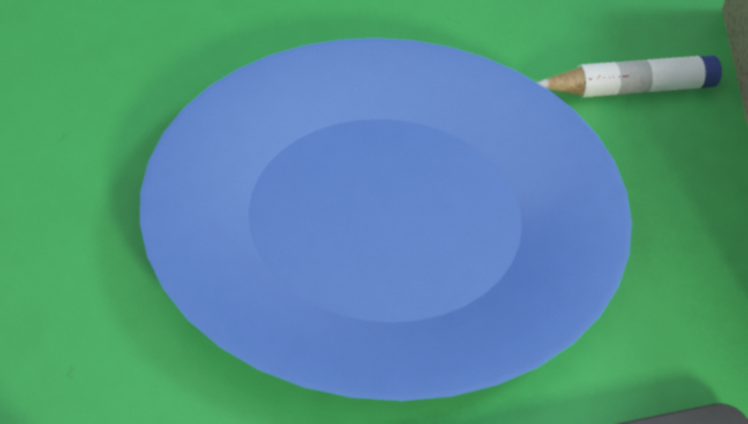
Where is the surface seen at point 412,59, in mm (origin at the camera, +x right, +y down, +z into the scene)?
(19, -77, 543)

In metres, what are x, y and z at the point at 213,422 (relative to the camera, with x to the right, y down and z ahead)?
(-0.062, 0.081, 0.414)

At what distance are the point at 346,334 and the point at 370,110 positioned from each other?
137mm

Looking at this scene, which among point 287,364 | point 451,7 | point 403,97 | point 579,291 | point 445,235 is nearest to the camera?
point 287,364

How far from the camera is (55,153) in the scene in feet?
1.67

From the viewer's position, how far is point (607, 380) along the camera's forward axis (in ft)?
1.43

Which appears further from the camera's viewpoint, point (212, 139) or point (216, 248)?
point (212, 139)

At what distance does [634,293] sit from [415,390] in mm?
118

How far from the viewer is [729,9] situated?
59.3cm

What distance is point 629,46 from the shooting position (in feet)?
1.91

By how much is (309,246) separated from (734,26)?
0.27m

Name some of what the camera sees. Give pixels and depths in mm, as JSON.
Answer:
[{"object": "marker", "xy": [639, 76], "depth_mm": 544}]

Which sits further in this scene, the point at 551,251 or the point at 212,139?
the point at 212,139

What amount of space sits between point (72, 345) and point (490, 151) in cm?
21.1

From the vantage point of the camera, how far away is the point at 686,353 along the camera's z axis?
44.7cm

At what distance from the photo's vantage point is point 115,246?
1.545 ft

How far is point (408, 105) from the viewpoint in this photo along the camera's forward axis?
0.53 metres

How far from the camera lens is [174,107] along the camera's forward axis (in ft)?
1.75
